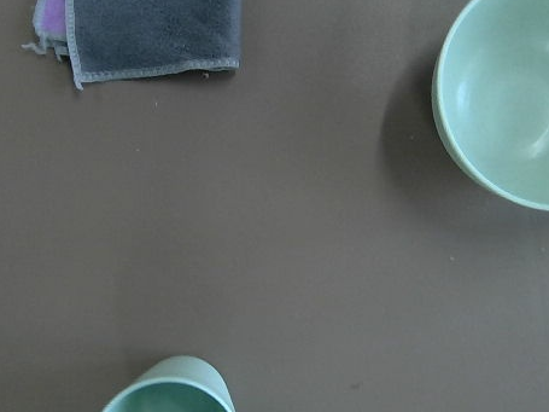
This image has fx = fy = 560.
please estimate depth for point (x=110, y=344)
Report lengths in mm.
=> 351 millimeters
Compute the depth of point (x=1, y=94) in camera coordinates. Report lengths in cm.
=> 34.8 centimeters
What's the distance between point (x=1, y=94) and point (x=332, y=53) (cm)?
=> 21.4 centimeters
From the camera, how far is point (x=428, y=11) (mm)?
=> 362 millimeters
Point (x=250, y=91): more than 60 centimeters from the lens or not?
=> no
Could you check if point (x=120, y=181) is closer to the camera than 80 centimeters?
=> yes
